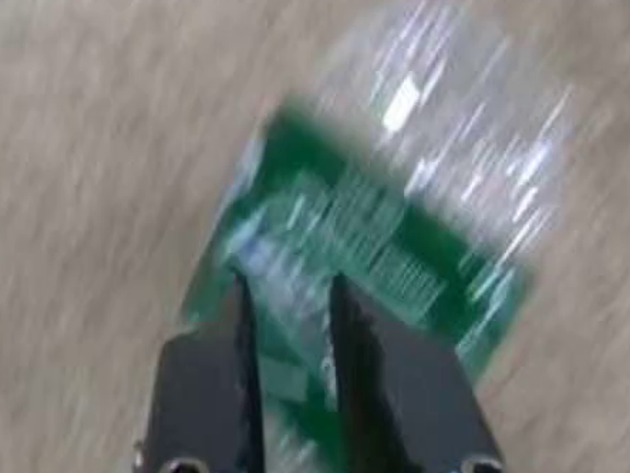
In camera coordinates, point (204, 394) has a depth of 10 cm.
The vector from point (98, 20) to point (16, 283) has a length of 7 cm.
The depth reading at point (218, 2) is 22 cm.
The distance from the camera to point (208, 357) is 10 cm.
